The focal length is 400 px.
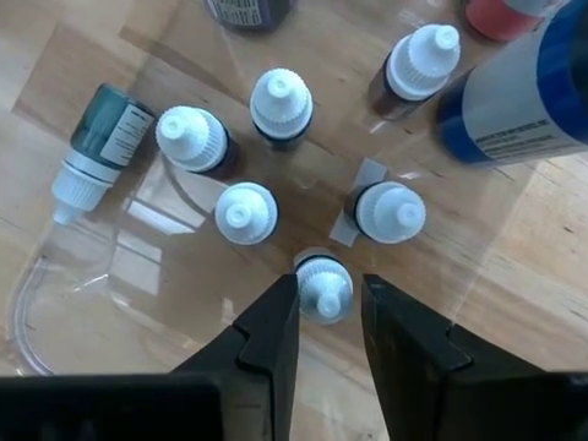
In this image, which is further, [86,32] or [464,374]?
[86,32]

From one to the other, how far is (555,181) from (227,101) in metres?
0.130

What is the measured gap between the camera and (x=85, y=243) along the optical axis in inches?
5.87

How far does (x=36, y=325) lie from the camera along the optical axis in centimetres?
15.0

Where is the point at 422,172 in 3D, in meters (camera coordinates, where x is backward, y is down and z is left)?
(-0.151, -0.018, -0.049)

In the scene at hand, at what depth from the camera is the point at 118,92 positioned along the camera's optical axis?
130 mm

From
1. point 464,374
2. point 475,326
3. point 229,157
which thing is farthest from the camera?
point 475,326

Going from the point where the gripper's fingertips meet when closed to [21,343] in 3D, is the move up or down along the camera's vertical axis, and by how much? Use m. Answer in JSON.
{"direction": "down", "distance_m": 0.028}

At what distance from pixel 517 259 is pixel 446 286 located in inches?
1.17

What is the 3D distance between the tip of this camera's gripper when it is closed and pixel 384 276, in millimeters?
49

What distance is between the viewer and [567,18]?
3.20 inches

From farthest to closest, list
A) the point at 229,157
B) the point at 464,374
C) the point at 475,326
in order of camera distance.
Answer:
the point at 475,326 > the point at 229,157 > the point at 464,374

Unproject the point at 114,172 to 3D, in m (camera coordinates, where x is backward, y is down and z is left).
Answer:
(-0.133, -0.016, 0.060)

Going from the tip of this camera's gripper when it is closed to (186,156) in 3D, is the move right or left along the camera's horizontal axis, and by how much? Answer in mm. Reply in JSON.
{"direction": "left", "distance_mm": 39}

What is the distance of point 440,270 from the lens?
0.500ft

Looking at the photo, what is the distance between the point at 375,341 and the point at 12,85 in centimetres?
15.7

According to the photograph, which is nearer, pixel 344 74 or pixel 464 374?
pixel 464 374

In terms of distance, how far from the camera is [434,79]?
0.355 feet

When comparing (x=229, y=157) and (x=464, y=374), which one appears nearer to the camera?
(x=464, y=374)

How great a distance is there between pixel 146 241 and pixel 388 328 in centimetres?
10.3

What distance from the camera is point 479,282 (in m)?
0.153

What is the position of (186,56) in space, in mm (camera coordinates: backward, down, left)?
(-148, -61, 40)

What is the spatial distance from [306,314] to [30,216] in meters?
0.113

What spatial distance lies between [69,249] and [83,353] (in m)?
0.040

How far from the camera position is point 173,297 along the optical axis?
0.493ft

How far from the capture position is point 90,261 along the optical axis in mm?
149

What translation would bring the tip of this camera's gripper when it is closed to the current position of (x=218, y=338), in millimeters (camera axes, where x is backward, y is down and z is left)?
(40, 2, 24)
